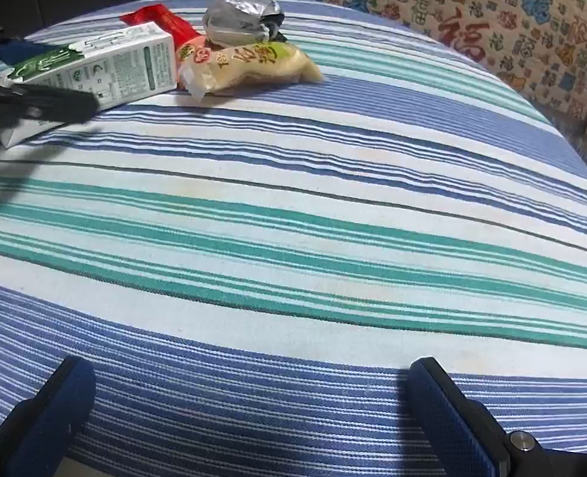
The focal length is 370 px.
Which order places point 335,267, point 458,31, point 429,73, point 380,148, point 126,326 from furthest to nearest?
1. point 458,31
2. point 429,73
3. point 380,148
4. point 335,267
5. point 126,326

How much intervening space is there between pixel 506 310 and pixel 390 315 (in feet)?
0.18

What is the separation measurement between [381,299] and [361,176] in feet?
0.21

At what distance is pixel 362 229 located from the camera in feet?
0.49

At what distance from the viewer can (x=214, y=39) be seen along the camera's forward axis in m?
0.19

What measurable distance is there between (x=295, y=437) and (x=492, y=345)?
8.1cm

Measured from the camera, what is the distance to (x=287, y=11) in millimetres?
332

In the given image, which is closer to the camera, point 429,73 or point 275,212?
point 275,212

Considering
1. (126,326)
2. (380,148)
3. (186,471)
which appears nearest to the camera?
(186,471)

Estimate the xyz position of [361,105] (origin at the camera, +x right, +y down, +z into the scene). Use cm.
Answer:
(4.3, -8.1, 21.3)

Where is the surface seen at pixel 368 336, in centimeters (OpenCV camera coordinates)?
(2.6, 3.3, 12.0)

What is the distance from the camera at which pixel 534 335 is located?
0.409 ft

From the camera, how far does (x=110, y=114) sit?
191 mm

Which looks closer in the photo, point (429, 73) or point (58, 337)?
point (58, 337)

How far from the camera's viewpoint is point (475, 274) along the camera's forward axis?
0.14 metres

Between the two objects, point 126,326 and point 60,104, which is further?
point 60,104

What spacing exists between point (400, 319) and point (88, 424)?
0.11m

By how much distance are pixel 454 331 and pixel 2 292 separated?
0.18 m

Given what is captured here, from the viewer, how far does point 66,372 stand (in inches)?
3.19

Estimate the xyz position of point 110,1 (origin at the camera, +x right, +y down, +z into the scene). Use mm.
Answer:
(-458, -643, 739)

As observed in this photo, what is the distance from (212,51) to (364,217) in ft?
0.41

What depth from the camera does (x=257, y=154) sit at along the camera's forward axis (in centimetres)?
17.3

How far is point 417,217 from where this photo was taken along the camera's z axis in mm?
158
